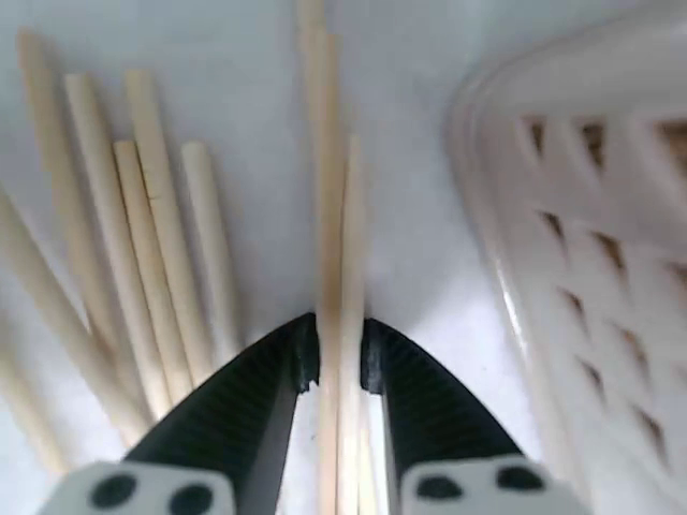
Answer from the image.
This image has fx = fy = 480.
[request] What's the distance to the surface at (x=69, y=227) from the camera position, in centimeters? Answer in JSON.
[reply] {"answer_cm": 12.9}
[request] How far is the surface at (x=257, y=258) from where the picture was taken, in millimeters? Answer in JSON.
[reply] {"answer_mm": 139}
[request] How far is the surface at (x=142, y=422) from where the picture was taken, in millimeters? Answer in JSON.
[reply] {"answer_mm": 150}
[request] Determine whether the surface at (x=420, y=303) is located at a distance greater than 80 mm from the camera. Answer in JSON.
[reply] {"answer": true}
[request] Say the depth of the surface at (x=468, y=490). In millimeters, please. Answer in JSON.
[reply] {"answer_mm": 75}
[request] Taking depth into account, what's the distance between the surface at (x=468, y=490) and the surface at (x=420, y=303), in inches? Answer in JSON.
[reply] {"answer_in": 3.1}
